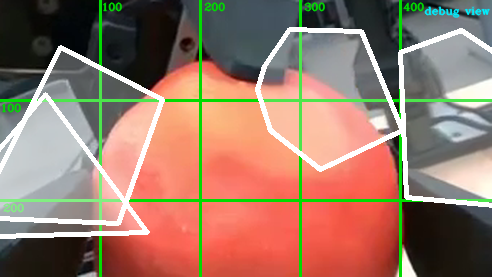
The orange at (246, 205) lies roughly 2.5cm from the fingertips.
